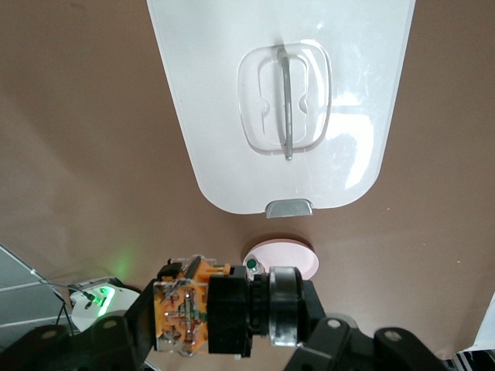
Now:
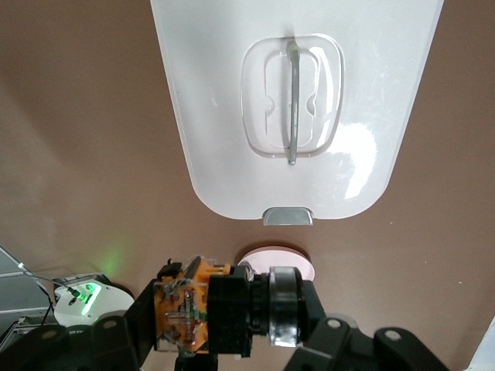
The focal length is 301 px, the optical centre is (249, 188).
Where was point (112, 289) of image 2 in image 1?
[125, 291]
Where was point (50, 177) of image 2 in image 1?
[61, 187]
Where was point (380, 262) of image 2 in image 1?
[380, 247]
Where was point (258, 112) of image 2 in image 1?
[255, 114]
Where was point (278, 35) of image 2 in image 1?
[268, 44]
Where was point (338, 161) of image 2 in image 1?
[331, 153]
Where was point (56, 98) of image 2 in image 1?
[63, 112]
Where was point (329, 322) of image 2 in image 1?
on the gripper
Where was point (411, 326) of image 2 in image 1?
[415, 309]
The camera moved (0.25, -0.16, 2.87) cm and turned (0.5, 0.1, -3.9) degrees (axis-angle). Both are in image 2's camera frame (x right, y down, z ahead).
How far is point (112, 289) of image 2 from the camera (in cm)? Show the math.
Same point in image 1: (125, 291)
Lens distortion: small
Without the rotation = (125, 291) rotated by (-0.5, -0.1, 3.9) degrees = (117, 285)
Parallax in x = 117 - 112 = 5 px, too small to triangulate
Estimated depth ≈ 79.8 cm
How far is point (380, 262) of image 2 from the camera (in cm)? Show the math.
Same point in image 1: (380, 247)
Lens distortion: small
Without the rotation = (380, 247) rotated by (-0.5, -0.1, 3.9) degrees = (375, 258)
Parallax in x = 375 - 380 = -5 px, too small to triangulate
Estimated depth ≈ 68.7 cm
